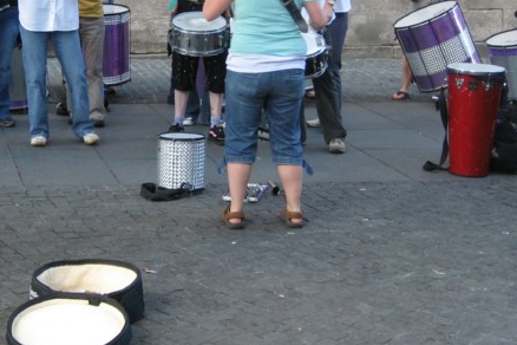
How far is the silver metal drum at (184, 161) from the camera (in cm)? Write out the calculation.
Opposite edges: (181, 132), (181, 189)
Physical span ≈ 36.2 cm
Apparent span = 189 − 132 = 57 px
Focal length ≈ 1140 px
Depth = focal length × physical span / apparent span = 1140 × 36.2 / 57 = 724.0 cm
